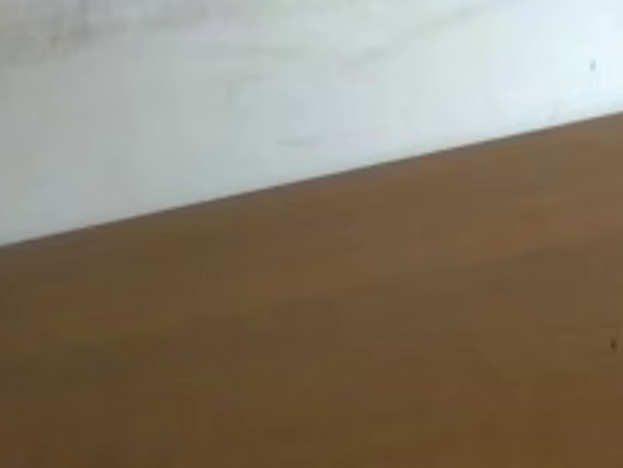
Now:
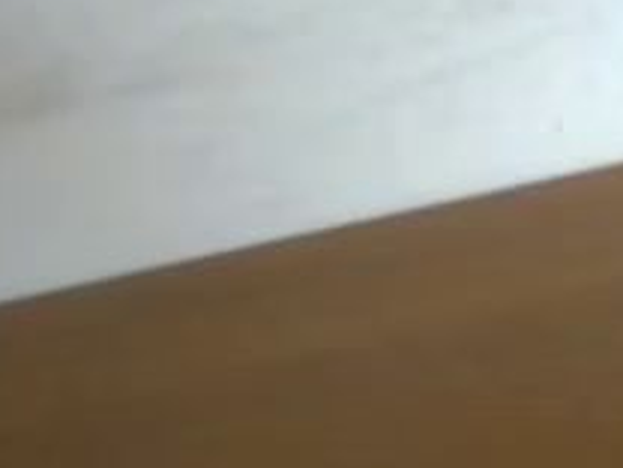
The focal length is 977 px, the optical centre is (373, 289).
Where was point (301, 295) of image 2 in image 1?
[326, 235]
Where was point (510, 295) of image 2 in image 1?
[540, 237]
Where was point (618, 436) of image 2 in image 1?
out of view
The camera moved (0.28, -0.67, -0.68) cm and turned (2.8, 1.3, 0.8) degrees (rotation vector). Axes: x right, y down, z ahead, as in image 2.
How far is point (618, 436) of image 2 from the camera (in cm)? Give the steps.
In image 1: out of view, so can't triangulate
Depth by eye ≈ 39.5 cm
